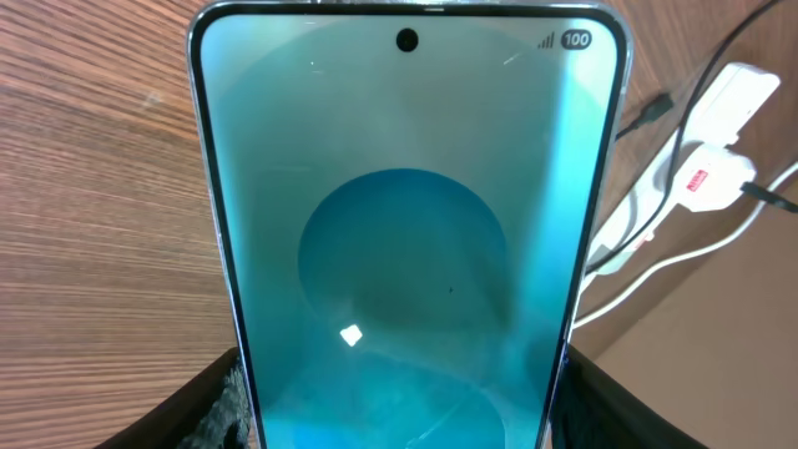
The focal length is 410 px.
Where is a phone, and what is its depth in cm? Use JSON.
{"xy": [405, 120], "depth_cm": 6.9}
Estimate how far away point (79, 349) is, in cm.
18.6
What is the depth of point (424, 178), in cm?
7.2
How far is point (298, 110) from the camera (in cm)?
6.8
